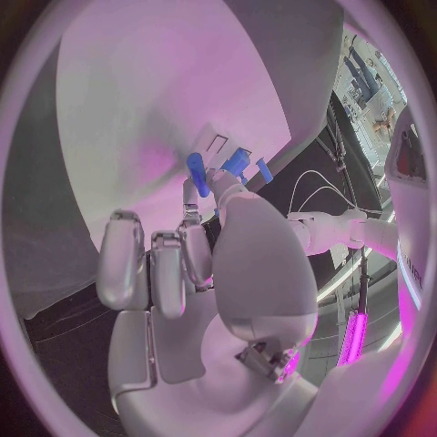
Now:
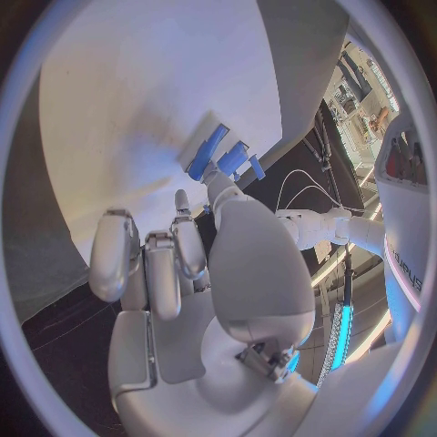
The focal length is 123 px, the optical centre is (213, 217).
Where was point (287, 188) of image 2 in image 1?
[300, 189]
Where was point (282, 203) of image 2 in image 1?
[295, 205]
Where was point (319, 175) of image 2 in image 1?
[333, 175]
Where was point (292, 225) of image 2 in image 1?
[303, 227]
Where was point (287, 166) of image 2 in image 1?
[300, 166]
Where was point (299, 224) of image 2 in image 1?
[312, 227]
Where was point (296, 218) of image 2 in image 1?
[308, 220]
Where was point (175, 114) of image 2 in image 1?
[175, 129]
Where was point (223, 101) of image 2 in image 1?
[220, 111]
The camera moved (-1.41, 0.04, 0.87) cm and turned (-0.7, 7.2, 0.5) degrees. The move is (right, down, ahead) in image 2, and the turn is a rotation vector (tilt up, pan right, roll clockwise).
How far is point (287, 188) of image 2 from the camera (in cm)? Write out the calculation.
Same point in image 1: (300, 189)
Lens distortion: too large to triangulate
Depth ≈ 62.3 cm
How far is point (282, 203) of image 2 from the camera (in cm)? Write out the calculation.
Same point in image 1: (295, 205)
Lens distortion: too large to triangulate
Depth ≈ 64.8 cm
